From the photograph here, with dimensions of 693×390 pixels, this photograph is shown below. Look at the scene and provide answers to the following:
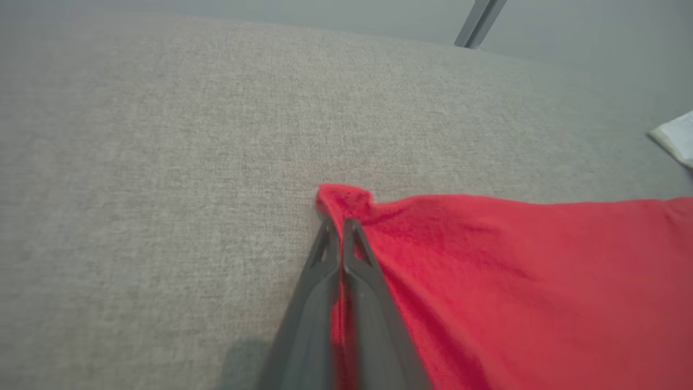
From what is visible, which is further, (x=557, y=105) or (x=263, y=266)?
(x=557, y=105)

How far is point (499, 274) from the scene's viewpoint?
0.327 feet

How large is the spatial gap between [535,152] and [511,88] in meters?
0.074

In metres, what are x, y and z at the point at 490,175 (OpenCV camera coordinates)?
(0.072, -0.016, 0.133)

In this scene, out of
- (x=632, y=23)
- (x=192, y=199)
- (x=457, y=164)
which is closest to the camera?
(x=192, y=199)

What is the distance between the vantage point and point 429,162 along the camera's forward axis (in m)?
0.129

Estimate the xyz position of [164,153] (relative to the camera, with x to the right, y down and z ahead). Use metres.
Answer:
(-0.073, -0.021, 0.103)

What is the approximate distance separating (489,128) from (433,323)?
12.5 cm

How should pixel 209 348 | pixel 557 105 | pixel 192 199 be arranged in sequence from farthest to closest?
pixel 557 105 > pixel 192 199 > pixel 209 348

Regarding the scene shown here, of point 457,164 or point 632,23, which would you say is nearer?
point 457,164

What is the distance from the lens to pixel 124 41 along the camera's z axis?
0.142 meters

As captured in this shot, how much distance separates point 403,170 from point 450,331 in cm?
6.9

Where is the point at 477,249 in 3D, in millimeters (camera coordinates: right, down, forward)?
(52, 17, 104)

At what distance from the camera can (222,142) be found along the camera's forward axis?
0.111 m

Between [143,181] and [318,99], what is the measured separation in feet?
0.290

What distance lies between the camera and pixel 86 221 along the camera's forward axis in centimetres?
8.4

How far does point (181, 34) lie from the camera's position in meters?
0.155

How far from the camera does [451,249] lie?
0.103m

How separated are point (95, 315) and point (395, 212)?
101mm

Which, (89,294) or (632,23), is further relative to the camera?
(632,23)

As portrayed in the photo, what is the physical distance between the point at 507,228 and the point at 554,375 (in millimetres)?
53

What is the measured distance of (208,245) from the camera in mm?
87

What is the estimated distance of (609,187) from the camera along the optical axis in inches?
5.90
